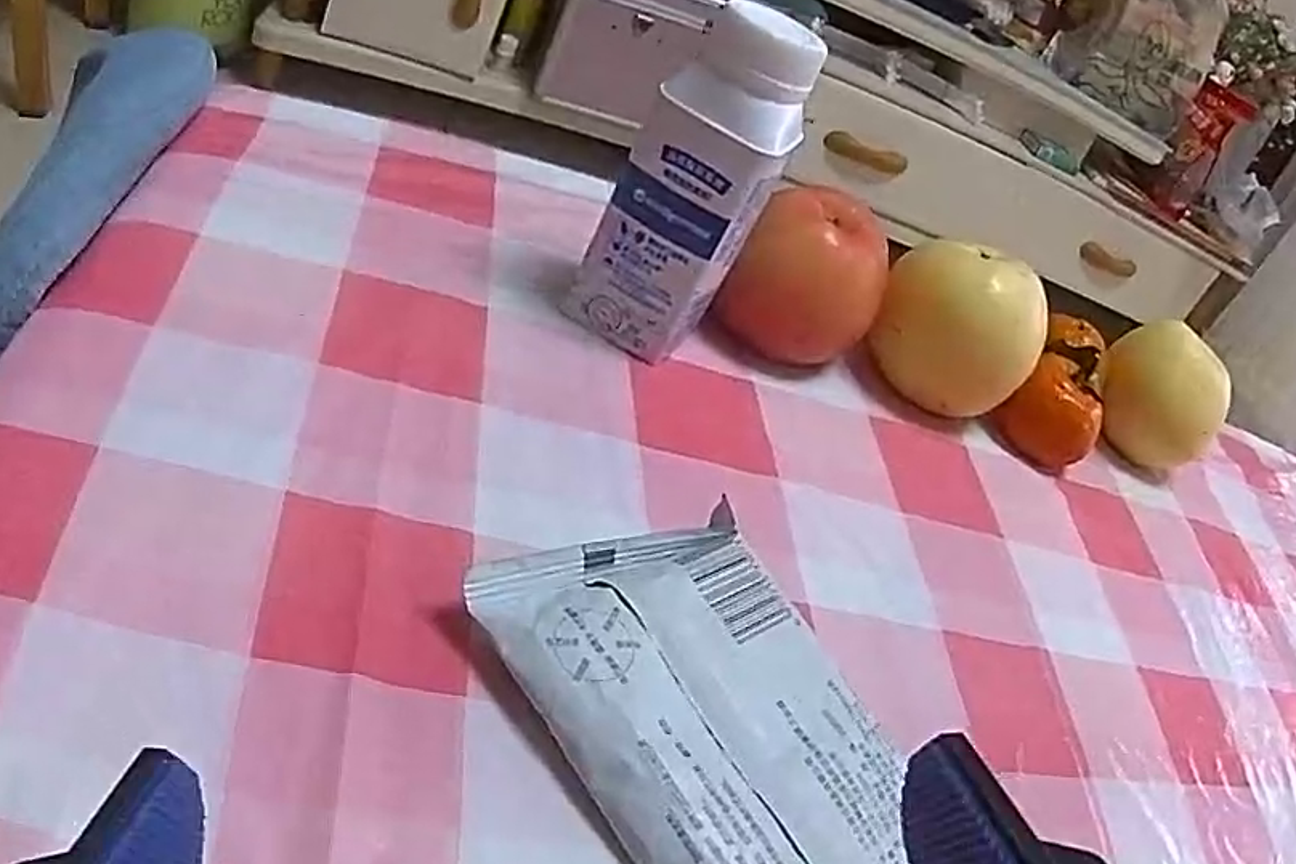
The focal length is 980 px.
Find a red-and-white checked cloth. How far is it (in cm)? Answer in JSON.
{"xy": [204, 524], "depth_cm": 25.3}
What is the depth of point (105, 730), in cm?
20.4
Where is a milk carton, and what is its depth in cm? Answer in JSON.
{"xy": [720, 135], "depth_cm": 31.0}
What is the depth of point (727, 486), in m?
0.338
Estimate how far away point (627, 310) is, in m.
0.364
